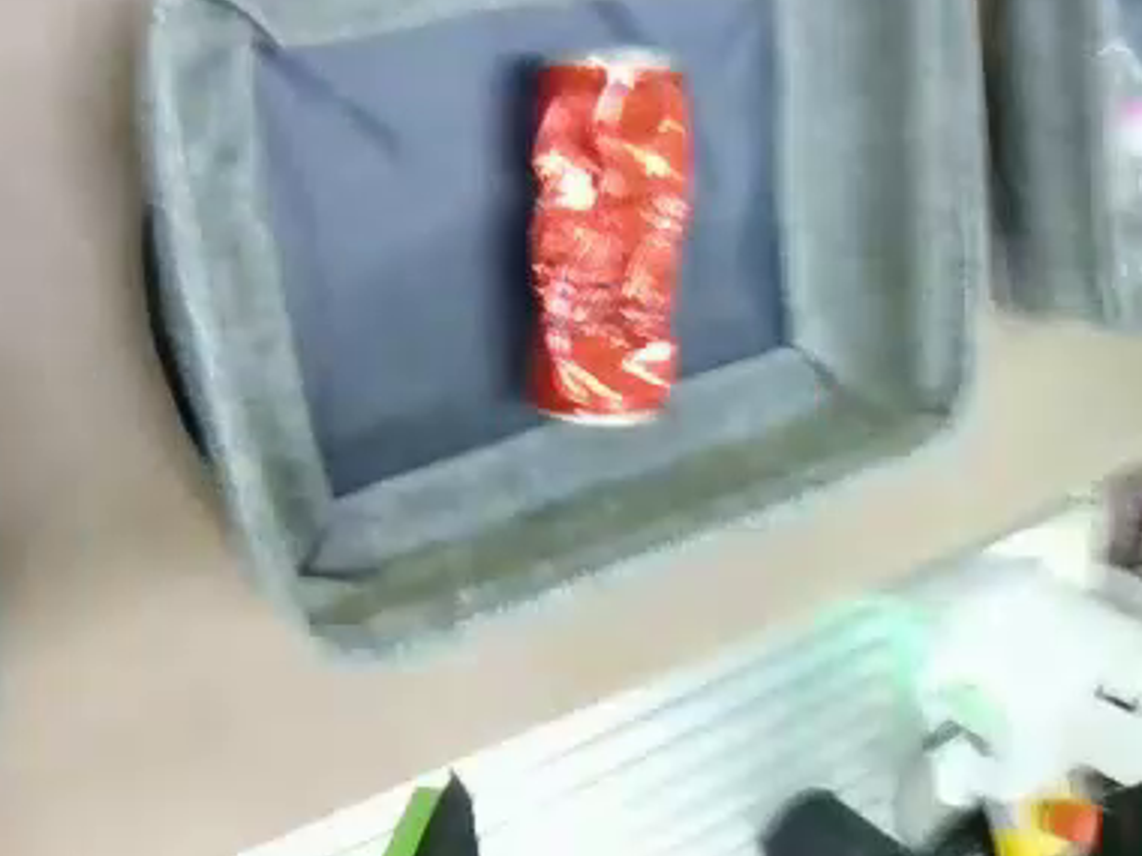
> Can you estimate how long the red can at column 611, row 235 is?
12.6 cm
